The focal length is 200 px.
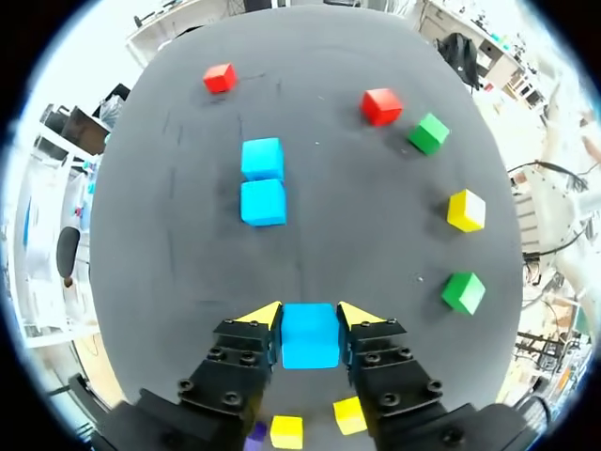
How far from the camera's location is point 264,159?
0.146m

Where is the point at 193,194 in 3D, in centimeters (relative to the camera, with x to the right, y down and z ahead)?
(-11.7, -3.6, 17.4)

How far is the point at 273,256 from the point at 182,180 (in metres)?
0.130

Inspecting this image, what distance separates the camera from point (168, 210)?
17.1 cm

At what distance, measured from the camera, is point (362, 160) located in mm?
178

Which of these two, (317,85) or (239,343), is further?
(317,85)

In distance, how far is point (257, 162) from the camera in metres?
0.146

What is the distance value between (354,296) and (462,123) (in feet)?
0.925

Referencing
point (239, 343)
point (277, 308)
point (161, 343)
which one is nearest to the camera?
point (239, 343)

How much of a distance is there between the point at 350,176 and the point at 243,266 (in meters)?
0.126

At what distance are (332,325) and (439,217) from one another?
157 mm

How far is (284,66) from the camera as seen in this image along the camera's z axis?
20.2 cm

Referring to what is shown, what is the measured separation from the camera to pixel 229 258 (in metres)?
0.164

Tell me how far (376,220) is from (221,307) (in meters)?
0.161

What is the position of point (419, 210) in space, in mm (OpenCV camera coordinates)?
(107, -18, 171)

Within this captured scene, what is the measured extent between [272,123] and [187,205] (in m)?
0.122

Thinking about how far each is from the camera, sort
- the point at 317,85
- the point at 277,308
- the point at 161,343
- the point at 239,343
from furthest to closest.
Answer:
the point at 317,85, the point at 161,343, the point at 277,308, the point at 239,343

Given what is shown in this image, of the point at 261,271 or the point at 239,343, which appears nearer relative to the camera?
the point at 239,343

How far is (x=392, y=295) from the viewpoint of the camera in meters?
0.159

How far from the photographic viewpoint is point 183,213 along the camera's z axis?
0.560 ft

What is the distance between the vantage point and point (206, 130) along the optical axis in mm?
186

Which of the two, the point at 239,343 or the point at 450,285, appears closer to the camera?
the point at 239,343

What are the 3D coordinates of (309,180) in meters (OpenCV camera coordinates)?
(0.000, -0.044, 0.175)
